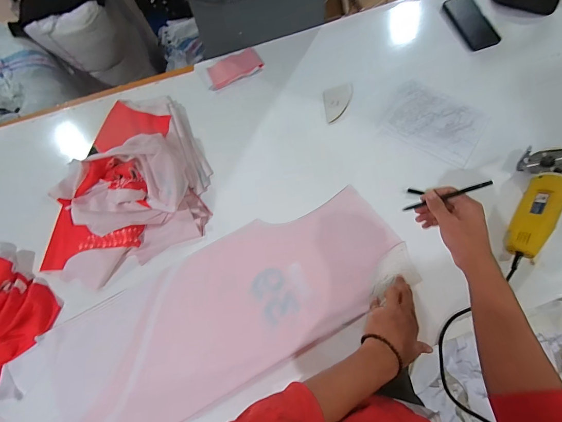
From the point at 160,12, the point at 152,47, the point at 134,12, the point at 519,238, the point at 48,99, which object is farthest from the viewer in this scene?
the point at 160,12

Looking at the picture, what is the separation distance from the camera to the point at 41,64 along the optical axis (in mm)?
1011

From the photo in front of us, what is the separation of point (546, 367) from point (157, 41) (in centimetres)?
173.3

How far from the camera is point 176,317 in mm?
576

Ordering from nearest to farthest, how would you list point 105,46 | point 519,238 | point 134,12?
point 519,238 < point 105,46 < point 134,12

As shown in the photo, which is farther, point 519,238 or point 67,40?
point 67,40

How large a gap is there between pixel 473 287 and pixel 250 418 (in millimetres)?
350

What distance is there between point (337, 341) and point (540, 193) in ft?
1.557

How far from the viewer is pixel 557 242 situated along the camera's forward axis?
73.6 centimetres

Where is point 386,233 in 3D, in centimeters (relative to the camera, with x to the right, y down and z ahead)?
(21.7, 4.7, 59.8)

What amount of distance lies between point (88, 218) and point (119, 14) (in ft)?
3.154

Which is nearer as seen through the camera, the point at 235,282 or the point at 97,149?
the point at 235,282

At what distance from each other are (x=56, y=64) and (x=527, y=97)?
1466mm

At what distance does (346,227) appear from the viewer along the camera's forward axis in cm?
60.2

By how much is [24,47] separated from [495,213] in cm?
148.8

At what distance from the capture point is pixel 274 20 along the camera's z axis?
70.4cm

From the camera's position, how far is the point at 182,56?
134.3cm

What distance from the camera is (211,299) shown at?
58.5 cm

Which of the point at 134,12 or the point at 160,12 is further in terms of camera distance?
the point at 160,12

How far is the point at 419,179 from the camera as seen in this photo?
0.646 meters

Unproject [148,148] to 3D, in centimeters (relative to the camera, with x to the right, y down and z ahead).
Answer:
(-27.1, -12.7, 60.1)

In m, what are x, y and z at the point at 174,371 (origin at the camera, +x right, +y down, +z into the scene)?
(-0.206, 0.309, 0.563)

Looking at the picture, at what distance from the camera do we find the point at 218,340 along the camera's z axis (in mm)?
571
